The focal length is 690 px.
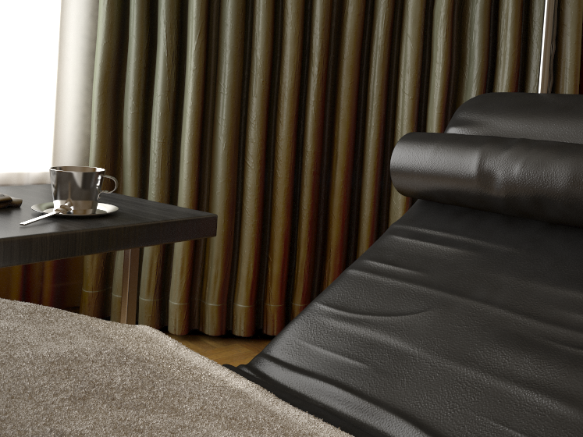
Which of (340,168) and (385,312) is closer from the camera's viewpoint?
(385,312)

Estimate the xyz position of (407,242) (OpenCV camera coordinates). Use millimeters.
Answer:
(214, 43, 1275)

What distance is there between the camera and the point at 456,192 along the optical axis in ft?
4.02

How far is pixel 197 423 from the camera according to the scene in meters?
0.58

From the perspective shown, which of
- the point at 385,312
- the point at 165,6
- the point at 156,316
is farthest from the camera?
the point at 156,316

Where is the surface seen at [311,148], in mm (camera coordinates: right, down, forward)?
(61, -217, 2140)

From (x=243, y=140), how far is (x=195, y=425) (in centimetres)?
165

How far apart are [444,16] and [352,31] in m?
0.29

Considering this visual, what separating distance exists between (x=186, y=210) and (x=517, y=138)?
643mm

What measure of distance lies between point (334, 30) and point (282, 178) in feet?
1.66

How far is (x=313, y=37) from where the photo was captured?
6.86 feet

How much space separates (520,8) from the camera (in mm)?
2012

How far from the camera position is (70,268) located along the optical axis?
230 centimetres

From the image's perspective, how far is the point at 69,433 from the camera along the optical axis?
481 mm

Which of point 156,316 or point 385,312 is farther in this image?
point 156,316

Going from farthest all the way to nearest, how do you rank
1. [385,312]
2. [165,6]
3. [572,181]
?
[165,6]
[385,312]
[572,181]

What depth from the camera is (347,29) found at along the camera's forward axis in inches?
82.7

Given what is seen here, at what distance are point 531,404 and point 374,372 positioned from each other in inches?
9.0

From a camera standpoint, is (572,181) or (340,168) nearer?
(572,181)

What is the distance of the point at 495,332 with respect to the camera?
1017mm

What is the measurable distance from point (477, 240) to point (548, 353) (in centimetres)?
30

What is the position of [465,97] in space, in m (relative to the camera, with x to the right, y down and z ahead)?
(0.54, -0.37, 2.09)

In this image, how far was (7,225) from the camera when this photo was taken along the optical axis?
3.68ft
